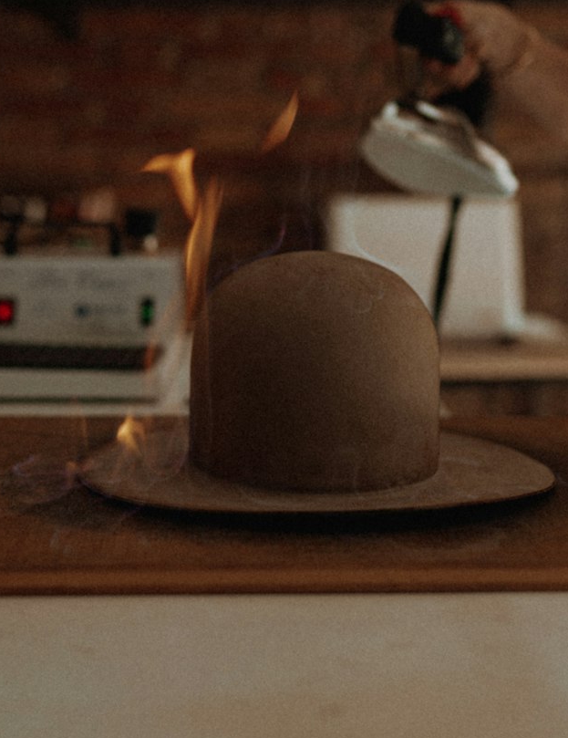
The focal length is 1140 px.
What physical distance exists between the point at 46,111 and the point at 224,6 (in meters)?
0.52

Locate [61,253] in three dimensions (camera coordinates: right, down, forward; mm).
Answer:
(-296, -154, 1520)

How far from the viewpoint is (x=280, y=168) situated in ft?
9.59

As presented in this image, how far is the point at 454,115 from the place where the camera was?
1017 mm

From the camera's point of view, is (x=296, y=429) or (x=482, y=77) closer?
(x=296, y=429)

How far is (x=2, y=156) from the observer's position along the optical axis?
9.40 feet

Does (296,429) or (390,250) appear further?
(390,250)

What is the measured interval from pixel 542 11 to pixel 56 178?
131cm

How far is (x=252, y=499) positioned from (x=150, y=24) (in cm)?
233

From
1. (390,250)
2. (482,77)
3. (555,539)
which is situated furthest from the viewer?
(390,250)

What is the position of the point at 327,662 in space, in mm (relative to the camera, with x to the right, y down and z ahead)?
(21, 142, 567)

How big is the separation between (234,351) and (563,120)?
0.83m

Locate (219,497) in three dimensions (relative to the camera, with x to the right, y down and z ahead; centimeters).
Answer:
(-4, 8, 74)

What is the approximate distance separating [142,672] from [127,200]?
2.43 meters

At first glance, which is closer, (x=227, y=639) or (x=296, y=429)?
(x=227, y=639)

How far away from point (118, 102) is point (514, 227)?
3.41 ft

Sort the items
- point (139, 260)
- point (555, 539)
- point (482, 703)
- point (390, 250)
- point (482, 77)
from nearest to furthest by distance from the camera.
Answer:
point (482, 703) → point (555, 539) → point (482, 77) → point (139, 260) → point (390, 250)

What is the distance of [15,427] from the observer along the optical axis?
100 centimetres

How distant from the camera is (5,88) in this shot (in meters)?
2.84

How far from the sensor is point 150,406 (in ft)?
4.25

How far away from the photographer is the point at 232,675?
555mm

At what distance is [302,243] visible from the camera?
3.09 m

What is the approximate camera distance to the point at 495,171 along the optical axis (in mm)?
998
